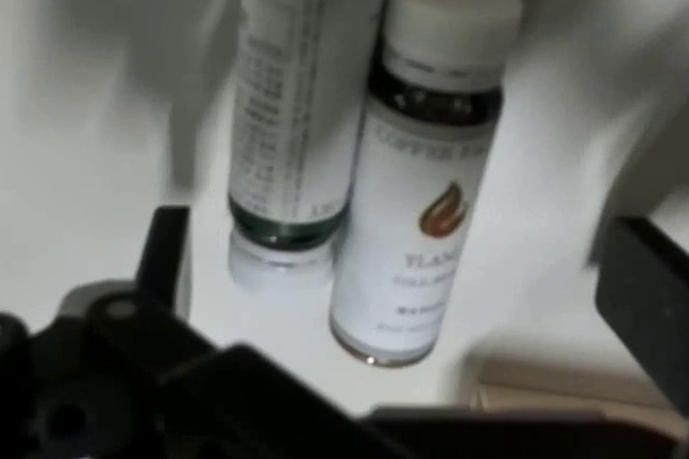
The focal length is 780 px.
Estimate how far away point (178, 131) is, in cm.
16.7
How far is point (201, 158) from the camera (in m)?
0.171
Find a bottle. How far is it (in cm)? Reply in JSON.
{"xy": [450, 29], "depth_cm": 12.8}
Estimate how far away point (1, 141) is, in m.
0.176
